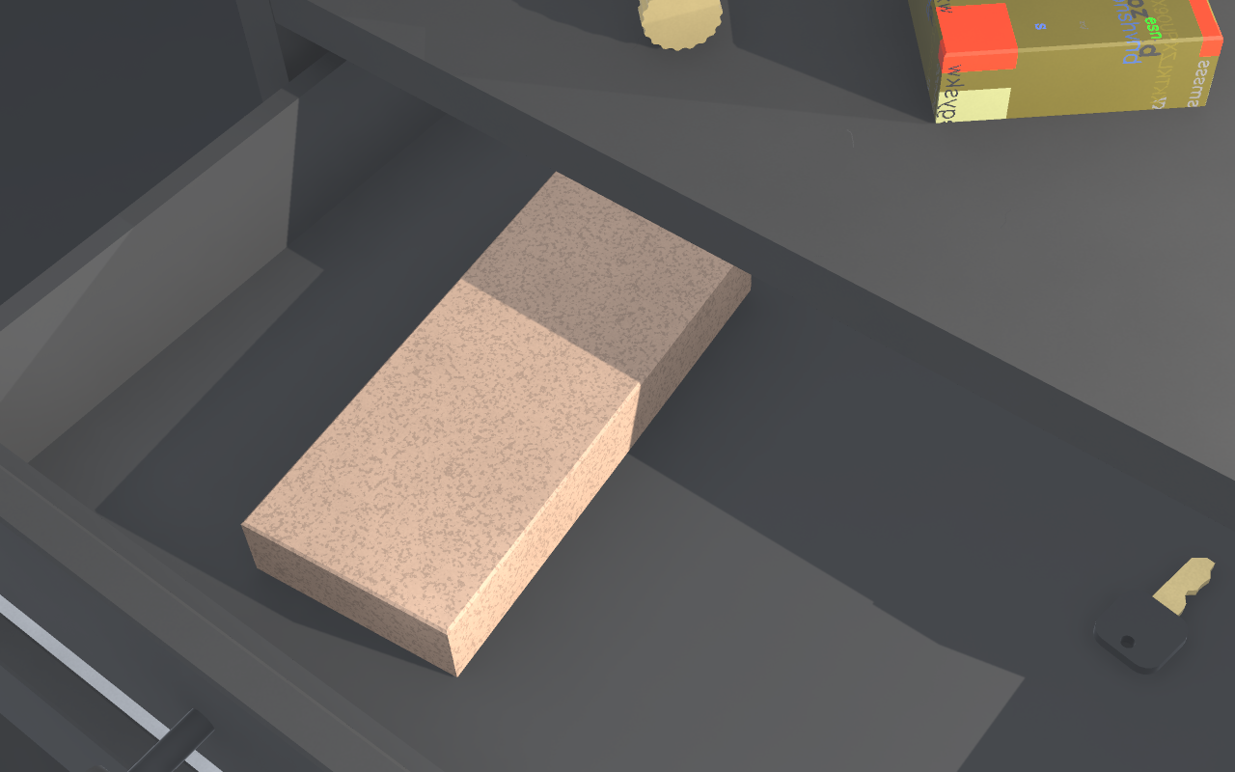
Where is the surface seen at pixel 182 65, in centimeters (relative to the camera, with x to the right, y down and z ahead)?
(-30.1, -22.2, 123.2)

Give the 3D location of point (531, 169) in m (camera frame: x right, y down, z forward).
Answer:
(-0.030, -0.076, 0.621)

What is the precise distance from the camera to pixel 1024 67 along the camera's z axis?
489 mm

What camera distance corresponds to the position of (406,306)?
583 mm

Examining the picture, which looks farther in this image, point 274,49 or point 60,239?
point 60,239

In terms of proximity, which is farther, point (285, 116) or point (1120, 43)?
point (285, 116)

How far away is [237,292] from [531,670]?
0.178 meters

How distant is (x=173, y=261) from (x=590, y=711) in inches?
7.81

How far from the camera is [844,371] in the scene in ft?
1.830

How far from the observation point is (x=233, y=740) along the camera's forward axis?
44.8cm

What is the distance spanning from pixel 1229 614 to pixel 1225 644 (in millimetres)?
10

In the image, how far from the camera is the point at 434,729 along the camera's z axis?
485 mm

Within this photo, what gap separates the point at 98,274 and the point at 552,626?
174 millimetres

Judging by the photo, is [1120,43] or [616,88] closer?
[1120,43]

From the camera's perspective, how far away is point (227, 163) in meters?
0.559

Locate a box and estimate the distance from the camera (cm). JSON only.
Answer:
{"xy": [494, 424], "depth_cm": 52.0}

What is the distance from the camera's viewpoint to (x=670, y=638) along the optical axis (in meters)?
0.500

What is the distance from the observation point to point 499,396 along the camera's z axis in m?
0.527
